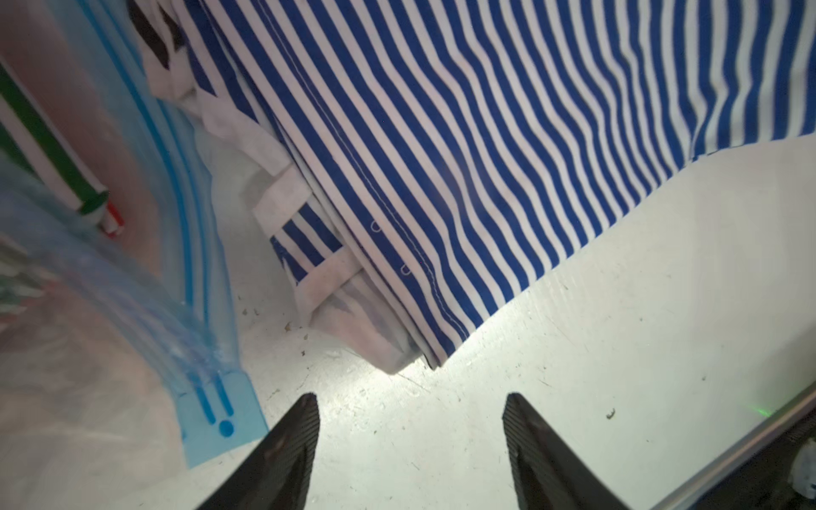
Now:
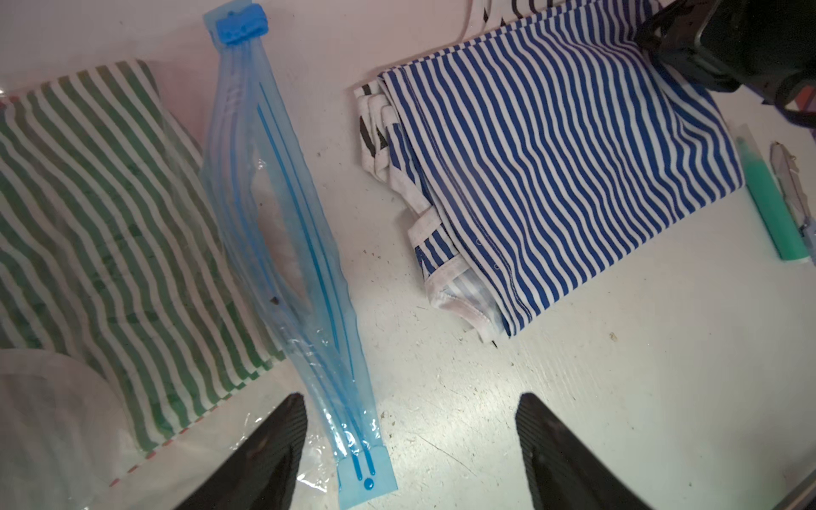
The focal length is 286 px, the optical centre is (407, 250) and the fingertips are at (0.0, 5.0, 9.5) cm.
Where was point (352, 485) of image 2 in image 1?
[202, 432]
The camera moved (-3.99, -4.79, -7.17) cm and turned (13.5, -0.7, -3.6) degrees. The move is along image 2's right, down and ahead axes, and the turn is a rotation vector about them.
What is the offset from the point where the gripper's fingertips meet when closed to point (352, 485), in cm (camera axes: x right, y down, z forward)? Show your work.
In image 1: (202, 432)
Lens distortion: small
Corrected for the turn = (202, 432) rotated by (-13.5, 0.7, 3.6) degrees = (151, 526)
Disparity in x = 151 - 352 = -201 px
Pixels from centre = 151 - 407 = -256 px
Depth = (focal length * move right - pixels from centre * move ahead) / disparity = (286 * (-3.99) - (-256) * (-7.17)) / (-201) = (-1141.14 - 1835.52) / (-201) = -2976.66 / (-201) = 14.8 cm
Right of the camera ~ -2.9 cm
Down from the camera ~ 11.4 cm
Offset = (right, down, depth) - fingertips = (-2.9, 11.4, 14.8) - (0.0, 5.0, 9.5) = (-2.9, 6.4, 5.3) cm
If I closed now, would that point be between the fingertips? no
